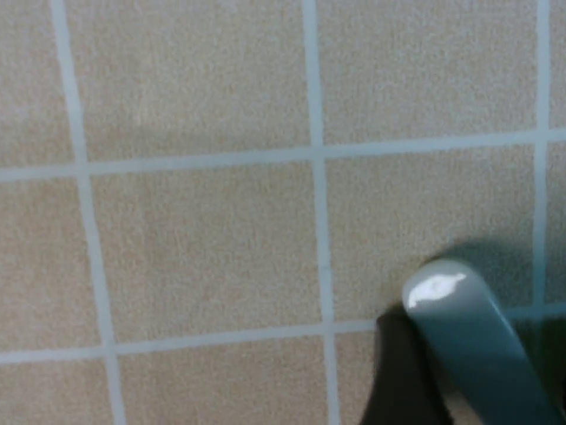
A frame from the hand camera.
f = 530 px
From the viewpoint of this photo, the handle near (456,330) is 10 centimetres away.
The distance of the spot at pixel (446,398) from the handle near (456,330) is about 2 centimetres.
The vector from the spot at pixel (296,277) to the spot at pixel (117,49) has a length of 5 centimetres.
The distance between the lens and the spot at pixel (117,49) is 10 centimetres.
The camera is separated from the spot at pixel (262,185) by 10 centimetres.
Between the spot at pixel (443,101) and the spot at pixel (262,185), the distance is 4 centimetres.
